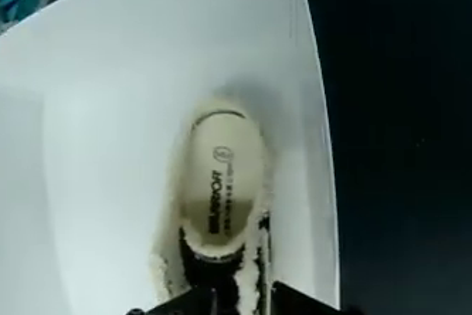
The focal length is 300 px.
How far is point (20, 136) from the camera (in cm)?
26.0
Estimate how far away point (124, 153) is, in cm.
28.0
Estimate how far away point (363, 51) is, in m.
0.243
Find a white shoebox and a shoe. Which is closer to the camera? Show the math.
White shoebox: pixel (68, 111), depth ≈ 28.8 cm
Shoe: pixel (226, 260), depth ≈ 18.7 cm
Depths: 18.7 < 28.8
Answer: shoe
